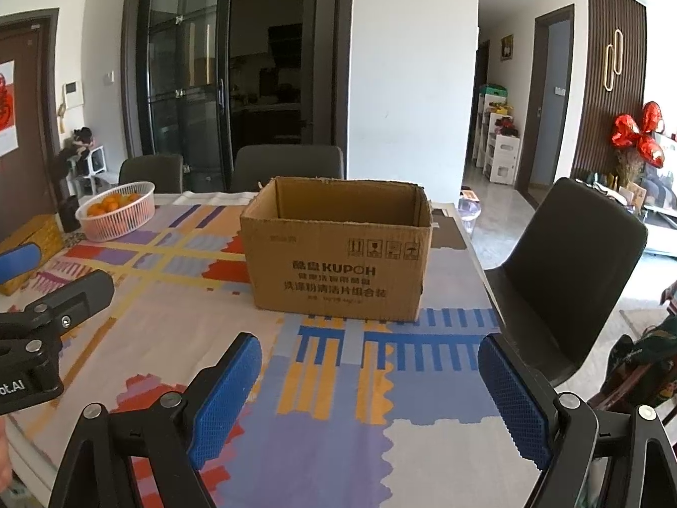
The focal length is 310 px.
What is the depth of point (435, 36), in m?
1.19
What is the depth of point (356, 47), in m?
1.24
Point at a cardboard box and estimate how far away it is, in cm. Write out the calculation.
Position in the image: (327, 247)
Opposite edges: (243, 243), (428, 252)
Apparent size = √((428 − 243)² + (252 − 243)²) = 185 px
Physical size ≈ 22.7 cm
Distance = focal length × physical size / apparent size = 310 × 22.7 / 185 = 38.0 cm
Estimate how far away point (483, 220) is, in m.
2.57
